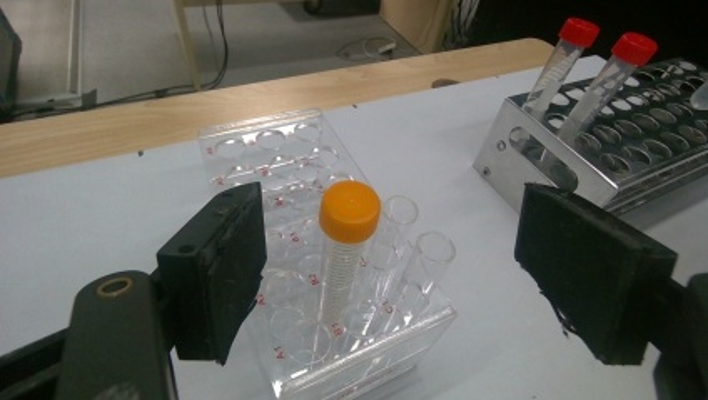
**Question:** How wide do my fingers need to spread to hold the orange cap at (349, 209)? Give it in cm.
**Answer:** 2.0 centimetres

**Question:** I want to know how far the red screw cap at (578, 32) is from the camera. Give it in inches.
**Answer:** 9.0 inches

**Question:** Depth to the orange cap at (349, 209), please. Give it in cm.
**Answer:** 12.2 centimetres

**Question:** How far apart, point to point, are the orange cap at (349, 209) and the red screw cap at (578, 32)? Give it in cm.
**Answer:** 21.0 centimetres

